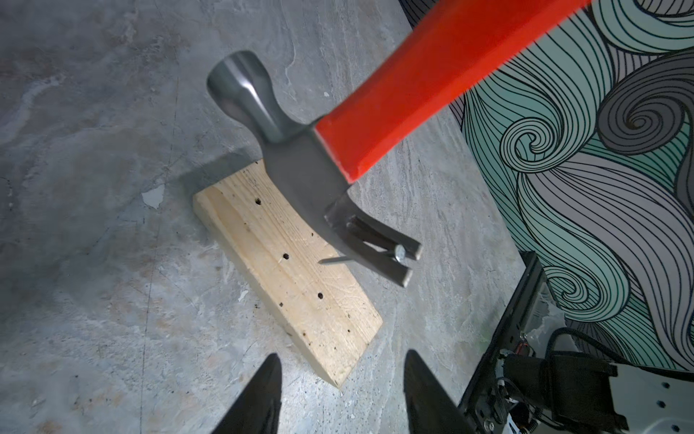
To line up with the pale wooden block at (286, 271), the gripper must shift left.
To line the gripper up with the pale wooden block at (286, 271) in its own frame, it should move 5.1 cm to the left and 4.8 cm down.
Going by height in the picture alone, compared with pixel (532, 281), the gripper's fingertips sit lower.
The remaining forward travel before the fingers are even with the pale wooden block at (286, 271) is 11.5 cm.
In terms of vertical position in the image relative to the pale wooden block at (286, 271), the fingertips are further down.
